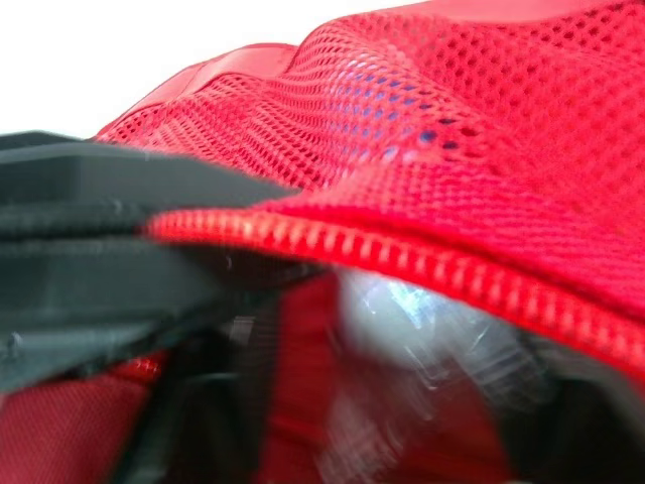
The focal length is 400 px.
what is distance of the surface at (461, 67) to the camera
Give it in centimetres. 9.8 centimetres.
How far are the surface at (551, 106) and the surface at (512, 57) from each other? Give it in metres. 0.015 metres.
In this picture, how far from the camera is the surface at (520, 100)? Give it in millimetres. 93 millimetres.
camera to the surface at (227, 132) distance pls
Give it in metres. 0.119 metres.
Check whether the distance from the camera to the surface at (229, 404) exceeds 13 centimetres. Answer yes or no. No.
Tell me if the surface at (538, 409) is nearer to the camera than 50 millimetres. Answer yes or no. No.
